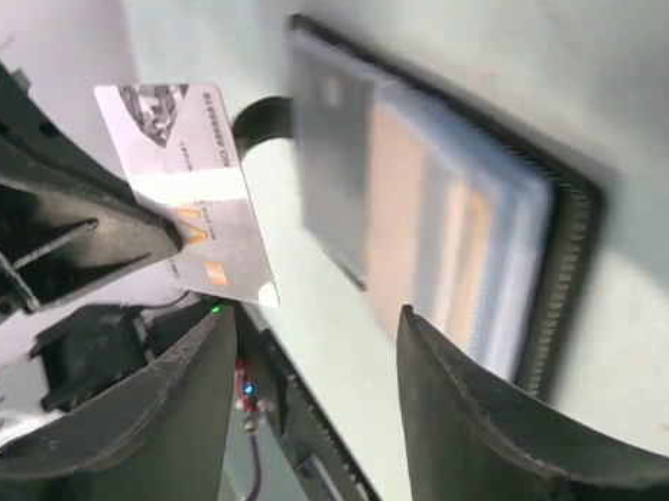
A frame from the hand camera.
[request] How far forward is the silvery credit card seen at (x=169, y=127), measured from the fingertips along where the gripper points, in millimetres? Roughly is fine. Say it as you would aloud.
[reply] seventy-seven millimetres
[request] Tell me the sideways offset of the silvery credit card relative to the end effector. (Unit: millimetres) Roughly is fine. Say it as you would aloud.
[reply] left by forty-seven millimetres
